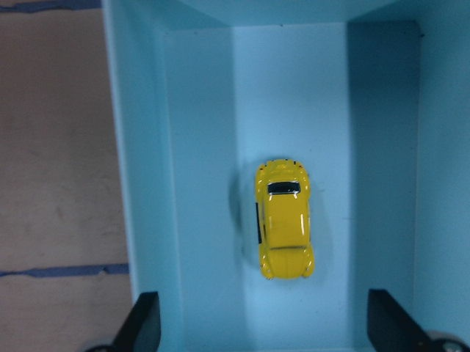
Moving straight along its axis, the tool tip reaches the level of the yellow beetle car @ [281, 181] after 4.3 inches.
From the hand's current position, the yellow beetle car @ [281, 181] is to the right.
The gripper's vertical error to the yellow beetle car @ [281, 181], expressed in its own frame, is 1.7 inches up.
